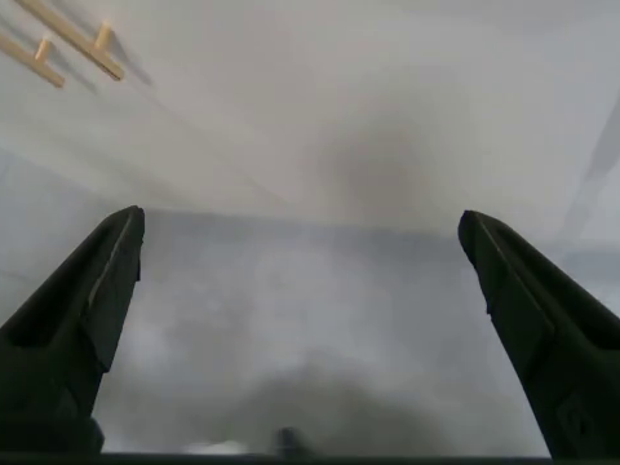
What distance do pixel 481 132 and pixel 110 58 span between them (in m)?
0.308

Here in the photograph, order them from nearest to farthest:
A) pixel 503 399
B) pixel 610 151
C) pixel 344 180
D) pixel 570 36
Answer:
pixel 570 36 → pixel 610 151 → pixel 344 180 → pixel 503 399

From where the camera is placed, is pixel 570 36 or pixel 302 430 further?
pixel 302 430

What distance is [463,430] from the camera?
0.671 metres

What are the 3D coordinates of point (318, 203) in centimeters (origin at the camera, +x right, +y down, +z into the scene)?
(1.0, -3.9, 57.2)

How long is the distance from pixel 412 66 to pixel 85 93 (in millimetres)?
313

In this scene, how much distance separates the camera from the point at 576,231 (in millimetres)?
492

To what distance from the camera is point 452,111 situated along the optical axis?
0.334m

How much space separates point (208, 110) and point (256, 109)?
51 millimetres

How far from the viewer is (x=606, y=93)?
0.290 meters

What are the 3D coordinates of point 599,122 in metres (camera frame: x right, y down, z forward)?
(0.203, -0.078, 0.317)

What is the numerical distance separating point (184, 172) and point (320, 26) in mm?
337

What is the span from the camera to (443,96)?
1.049ft

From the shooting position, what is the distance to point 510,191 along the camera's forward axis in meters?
0.439

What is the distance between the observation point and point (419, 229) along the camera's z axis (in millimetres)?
589

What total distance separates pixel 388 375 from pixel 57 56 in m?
0.661

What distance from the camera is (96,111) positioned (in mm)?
437

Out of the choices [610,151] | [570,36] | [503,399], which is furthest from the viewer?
[503,399]

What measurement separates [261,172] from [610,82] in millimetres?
336

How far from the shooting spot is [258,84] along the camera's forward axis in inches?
13.51

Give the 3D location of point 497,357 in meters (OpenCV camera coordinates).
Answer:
(0.291, 0.195, 0.691)

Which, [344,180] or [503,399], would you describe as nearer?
[344,180]

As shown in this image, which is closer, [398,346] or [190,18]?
[190,18]
